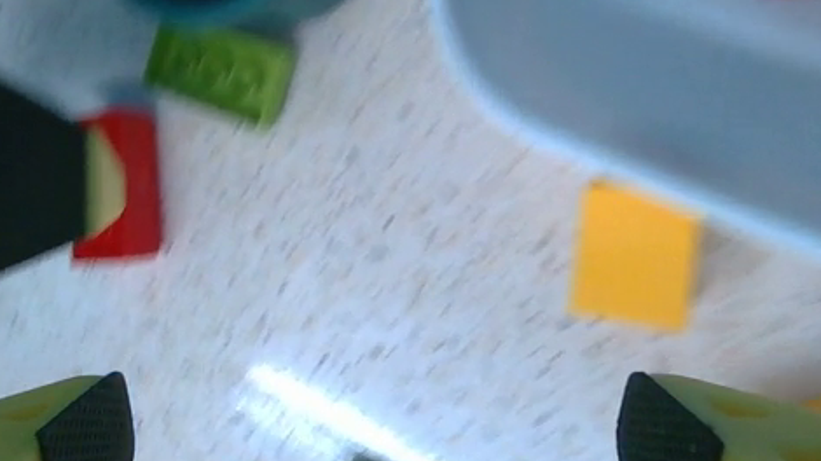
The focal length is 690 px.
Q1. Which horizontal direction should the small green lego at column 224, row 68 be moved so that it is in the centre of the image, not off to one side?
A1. right

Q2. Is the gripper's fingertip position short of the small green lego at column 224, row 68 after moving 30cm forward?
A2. no

